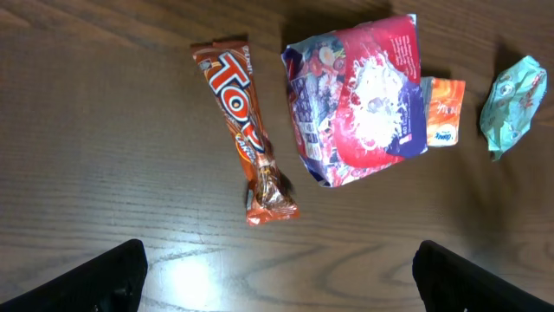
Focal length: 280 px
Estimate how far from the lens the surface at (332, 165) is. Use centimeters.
25
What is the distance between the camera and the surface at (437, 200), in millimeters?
370
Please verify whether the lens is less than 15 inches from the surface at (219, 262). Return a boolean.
true
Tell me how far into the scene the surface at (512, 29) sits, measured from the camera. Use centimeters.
36
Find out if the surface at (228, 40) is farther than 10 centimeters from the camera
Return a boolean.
true
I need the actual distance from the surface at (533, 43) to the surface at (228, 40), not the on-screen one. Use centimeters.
41
